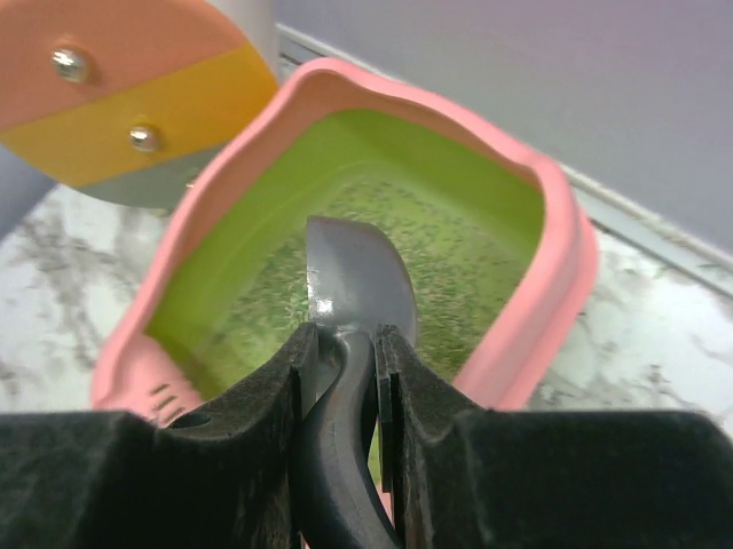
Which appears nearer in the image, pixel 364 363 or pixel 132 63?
pixel 364 363

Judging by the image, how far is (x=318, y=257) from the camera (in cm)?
16.3

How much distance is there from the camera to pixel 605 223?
1.292 ft

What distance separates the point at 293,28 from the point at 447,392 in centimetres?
58.3

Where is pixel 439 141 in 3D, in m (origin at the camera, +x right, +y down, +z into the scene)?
(0.058, -0.111, 0.368)

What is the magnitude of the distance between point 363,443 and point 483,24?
14.14 inches

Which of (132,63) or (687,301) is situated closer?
(132,63)

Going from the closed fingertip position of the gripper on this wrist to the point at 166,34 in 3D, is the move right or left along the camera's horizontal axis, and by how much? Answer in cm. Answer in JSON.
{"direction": "left", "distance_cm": 12.8}

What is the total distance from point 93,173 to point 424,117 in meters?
0.297

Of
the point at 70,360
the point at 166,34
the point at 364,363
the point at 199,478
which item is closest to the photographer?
the point at 199,478

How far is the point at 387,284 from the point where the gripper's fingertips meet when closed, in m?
0.028

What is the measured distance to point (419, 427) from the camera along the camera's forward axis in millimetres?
68

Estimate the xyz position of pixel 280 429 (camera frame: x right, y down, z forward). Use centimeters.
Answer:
(-1.6, 2.7, 7.9)

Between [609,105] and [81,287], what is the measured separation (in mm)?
543

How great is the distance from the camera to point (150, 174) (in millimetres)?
413

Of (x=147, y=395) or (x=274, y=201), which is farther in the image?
(x=274, y=201)

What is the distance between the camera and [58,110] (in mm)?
332

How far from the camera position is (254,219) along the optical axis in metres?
0.415

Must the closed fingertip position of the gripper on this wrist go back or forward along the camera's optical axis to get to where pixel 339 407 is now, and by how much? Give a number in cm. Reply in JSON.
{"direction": "back", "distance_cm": 4.7}

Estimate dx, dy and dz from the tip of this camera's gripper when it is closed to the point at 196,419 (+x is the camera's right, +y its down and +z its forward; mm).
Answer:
(-22, 6, -73)

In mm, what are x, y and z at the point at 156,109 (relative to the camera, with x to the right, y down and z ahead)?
(-165, -130, 347)

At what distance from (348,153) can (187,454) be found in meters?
0.414

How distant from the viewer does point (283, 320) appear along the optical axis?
41.8 cm

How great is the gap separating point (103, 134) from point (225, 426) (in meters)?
0.371

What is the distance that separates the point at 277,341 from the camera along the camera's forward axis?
41.5 centimetres

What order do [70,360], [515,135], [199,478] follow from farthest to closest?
[70,360], [515,135], [199,478]

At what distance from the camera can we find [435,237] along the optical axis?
1.366 ft
